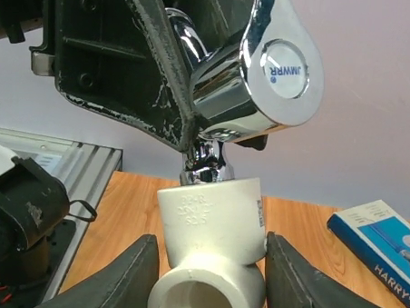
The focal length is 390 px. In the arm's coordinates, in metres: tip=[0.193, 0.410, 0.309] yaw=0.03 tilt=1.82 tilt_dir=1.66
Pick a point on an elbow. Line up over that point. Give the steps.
Elbow: at (210, 256)
Spot straight below the gripper: (195, 245)
Offset right in the image ≈ 0.003 m
Offset up in the image ≈ -0.021 m
Image right, in the arm's axes = (cos(yaw), sin(yaw)) = (cos(0.03), sin(0.03)) = (1.000, 0.030)
Image up, in the arm's axes = (-sin(yaw), cos(yaw)) = (-0.030, 1.000)
Move = offset right × image right + offset up × image up = 0.003 × (1.000, 0.030) + (-0.021) × (-0.030, 1.000) = (0.004, -0.021) m
Target = tip + move = (0.193, 0.410) + (0.004, -0.021) = (0.197, 0.389) m
Length of the move = √(0.004² + (-0.021)²) = 0.021 m
Already lined up (within 0.02 m)? 0.021 ≥ 0.02, so no
